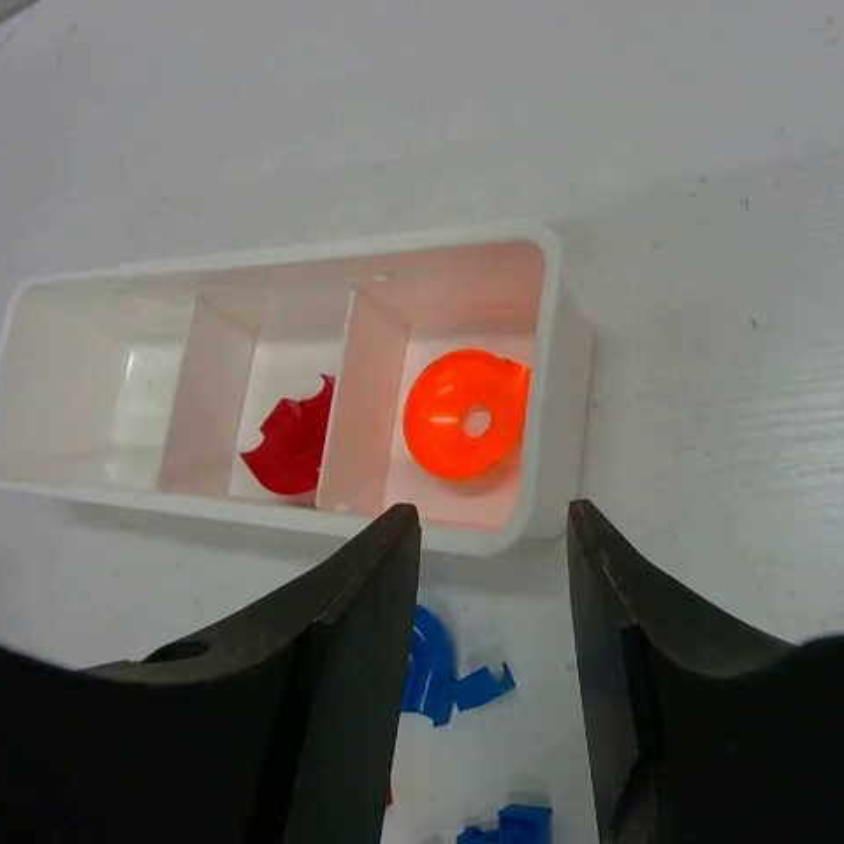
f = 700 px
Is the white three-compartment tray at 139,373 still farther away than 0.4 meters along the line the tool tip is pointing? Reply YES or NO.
NO

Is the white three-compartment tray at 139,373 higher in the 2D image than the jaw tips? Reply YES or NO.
YES

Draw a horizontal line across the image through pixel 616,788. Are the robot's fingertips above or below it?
above

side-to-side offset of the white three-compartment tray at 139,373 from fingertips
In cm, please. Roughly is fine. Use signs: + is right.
-19

